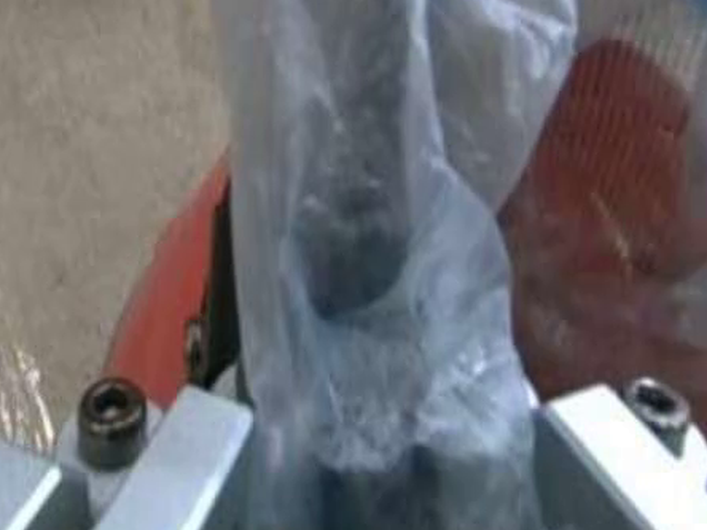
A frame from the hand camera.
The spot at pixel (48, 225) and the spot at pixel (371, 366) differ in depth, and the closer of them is the spot at pixel (371, 366).
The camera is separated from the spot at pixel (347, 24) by 9.0 centimeters.
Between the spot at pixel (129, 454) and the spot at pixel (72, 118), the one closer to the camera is the spot at pixel (129, 454).
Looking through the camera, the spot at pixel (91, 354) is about 50.3 centimeters away.
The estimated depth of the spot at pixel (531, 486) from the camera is 9.5 centimeters.
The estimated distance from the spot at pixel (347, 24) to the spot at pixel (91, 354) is 45.2 centimeters.
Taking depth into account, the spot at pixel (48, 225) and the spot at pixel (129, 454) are 46.0 centimeters apart.
